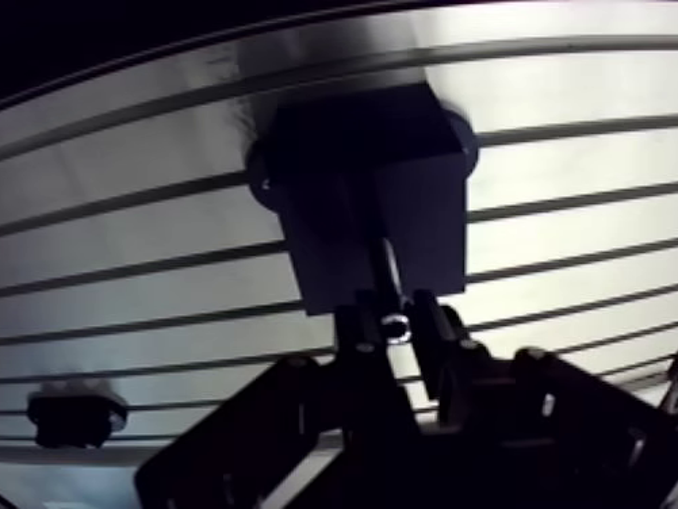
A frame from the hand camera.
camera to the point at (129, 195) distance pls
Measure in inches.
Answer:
10.7 in
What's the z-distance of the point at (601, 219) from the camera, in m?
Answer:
0.301 m
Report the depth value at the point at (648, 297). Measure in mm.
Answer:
356 mm
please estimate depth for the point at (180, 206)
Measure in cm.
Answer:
27.7 cm
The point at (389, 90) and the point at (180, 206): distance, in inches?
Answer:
5.1 in
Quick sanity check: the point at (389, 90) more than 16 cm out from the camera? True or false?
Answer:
true
